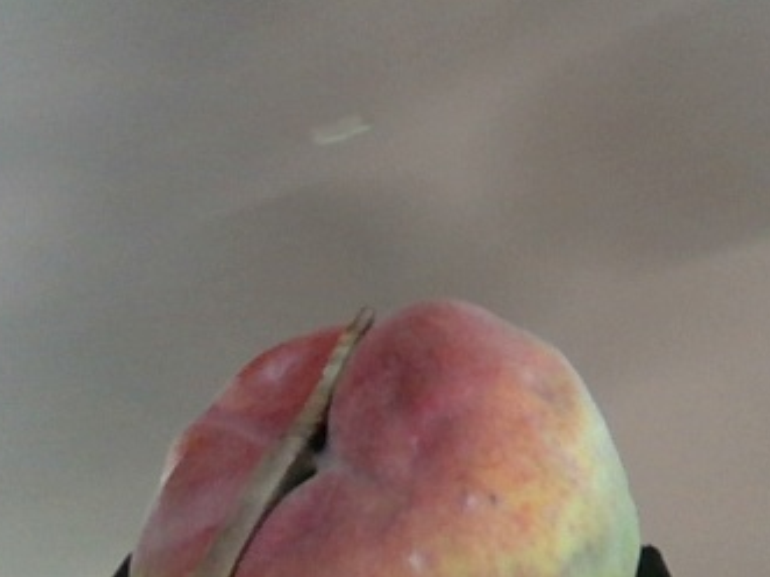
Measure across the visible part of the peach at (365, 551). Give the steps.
Actual size ≈ 7.2 cm
Opposite edges: (136, 551), (638, 551)
Apparent size = 638 - 136 = 502 px
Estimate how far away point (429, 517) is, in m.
0.11
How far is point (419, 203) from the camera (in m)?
0.24
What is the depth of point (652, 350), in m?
0.27
